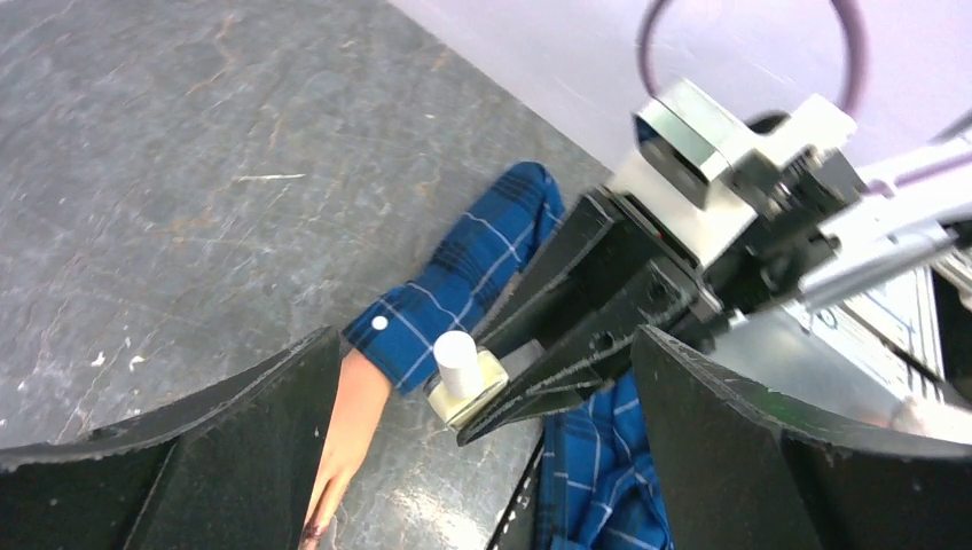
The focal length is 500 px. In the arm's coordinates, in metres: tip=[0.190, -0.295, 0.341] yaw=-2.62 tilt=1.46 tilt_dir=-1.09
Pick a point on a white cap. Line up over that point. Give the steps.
White cap: pixel (454, 350)
Going straight down, the gripper lands at: (347, 498)
Error right in the picture ≈ 0.001 m
Error up in the picture ≈ 0.014 m
Picture right, in the arm's axes = (cos(yaw), sin(yaw)) = (cos(-2.62), sin(-2.62)) = (-0.867, -0.498)
Picture up, in the arm's axes = (-sin(yaw), cos(yaw)) = (0.498, -0.867)
Move = error right × picture right + error up × picture up = 0.001 × (-0.867, -0.498) + 0.014 × (0.498, -0.867) = (0.006, -0.013) m
Target = tip + move = (0.190, -0.295) + (0.006, -0.013) = (0.196, -0.308) m
Length of the move = √(0.006² + (-0.013)²) = 0.014 m
Lined up before the move (within 0.02 m)? 0.014 < 0.02, so yes
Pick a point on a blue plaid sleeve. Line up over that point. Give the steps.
Blue plaid sleeve: pixel (444, 300)
Going straight down, the gripper lands at: (347, 498)
Error right in the picture ≈ 0.059 m
Error up in the picture ≈ 0.174 m
Picture right, in the arm's axes = (cos(yaw), sin(yaw)) = (cos(-2.62), sin(-2.62)) = (-0.867, -0.498)
Picture up, in the arm's axes = (-sin(yaw), cos(yaw)) = (0.498, -0.867)
Move = error right × picture right + error up × picture up = 0.059 × (-0.867, -0.498) + 0.174 × (0.498, -0.867) = (0.035, -0.180) m
Target = tip + move = (0.190, -0.295) + (0.035, -0.180) = (0.225, -0.475) m
Length of the move = √(0.035² + (-0.180)²) = 0.183 m
Lined up before the move (within 0.02 m)? 0.183 ≥ 0.02, so no
